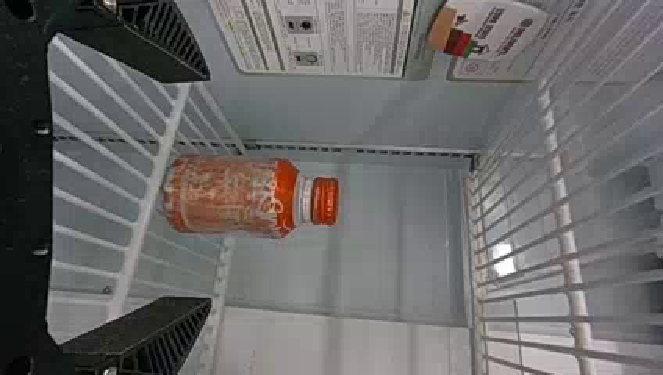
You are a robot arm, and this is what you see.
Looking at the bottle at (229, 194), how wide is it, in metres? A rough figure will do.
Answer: 0.05 metres.
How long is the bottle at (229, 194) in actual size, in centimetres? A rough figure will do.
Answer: 13 centimetres.
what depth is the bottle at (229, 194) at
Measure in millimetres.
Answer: 244 millimetres.
